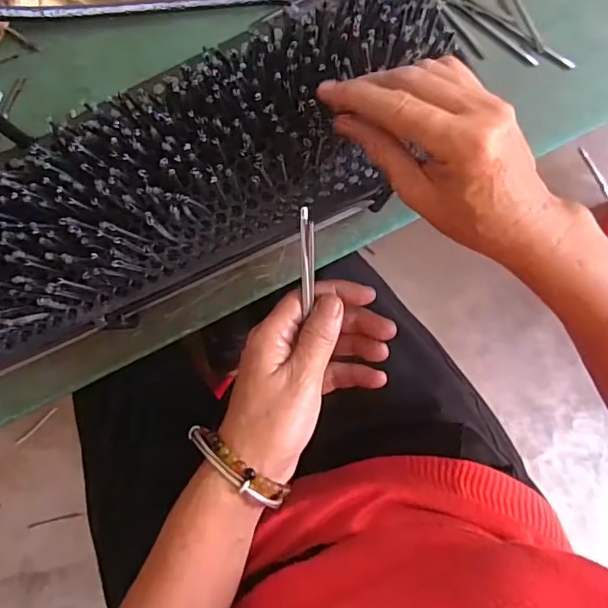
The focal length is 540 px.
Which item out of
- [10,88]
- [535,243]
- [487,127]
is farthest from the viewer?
[10,88]

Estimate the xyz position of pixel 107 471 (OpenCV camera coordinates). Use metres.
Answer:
(-0.187, 0.152, 0.506)

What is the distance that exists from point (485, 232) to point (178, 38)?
0.329 meters

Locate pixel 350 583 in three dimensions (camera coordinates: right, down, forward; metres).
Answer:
(0.021, 0.145, 0.316)

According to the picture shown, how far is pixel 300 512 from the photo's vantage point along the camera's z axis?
0.393 meters

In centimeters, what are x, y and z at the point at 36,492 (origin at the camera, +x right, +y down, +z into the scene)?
(-52.5, 35.5, 103.7)

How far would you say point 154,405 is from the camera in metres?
0.523

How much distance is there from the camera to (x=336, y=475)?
1.401 feet

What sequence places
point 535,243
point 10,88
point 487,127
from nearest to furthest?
point 487,127
point 535,243
point 10,88

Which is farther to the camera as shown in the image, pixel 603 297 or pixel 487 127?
pixel 603 297

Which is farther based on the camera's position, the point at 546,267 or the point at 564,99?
the point at 564,99

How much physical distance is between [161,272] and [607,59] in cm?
40.6

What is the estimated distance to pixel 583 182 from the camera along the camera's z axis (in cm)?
109.2

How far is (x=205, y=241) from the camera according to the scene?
0.358m

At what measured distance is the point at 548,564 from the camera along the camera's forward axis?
28.4 centimetres

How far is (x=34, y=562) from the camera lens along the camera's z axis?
3.476 ft

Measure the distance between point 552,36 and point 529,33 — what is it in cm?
2.0

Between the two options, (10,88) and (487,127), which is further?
(10,88)

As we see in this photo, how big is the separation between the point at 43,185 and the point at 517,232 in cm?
27.4

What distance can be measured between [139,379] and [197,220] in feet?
0.732

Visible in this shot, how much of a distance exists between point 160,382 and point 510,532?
31.2 centimetres

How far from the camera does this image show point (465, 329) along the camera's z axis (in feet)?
3.469

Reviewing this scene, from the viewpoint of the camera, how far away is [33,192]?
12.16 inches
